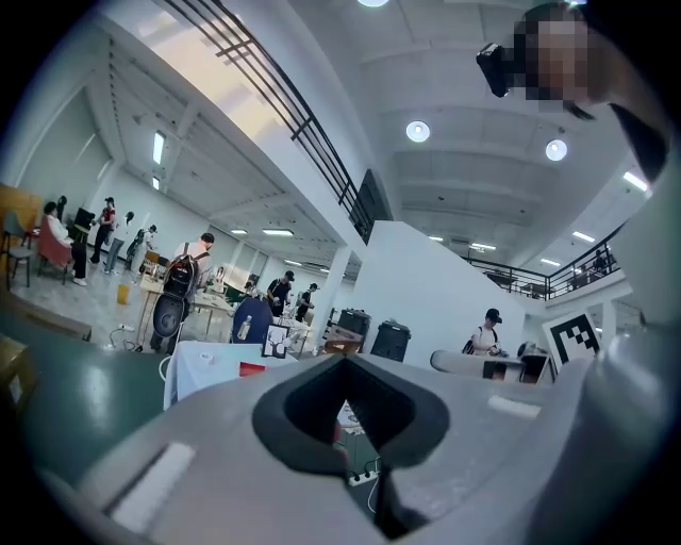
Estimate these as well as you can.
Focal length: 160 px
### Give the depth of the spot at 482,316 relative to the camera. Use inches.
Roughly 108.1 in from the viewpoint.

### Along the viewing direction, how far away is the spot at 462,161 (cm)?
Somewhere near 326.5 cm.

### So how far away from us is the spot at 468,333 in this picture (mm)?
That's 2771 mm.

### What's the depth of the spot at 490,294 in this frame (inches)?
109.3 in or so.

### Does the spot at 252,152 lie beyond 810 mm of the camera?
Yes

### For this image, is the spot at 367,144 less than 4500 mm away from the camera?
Yes

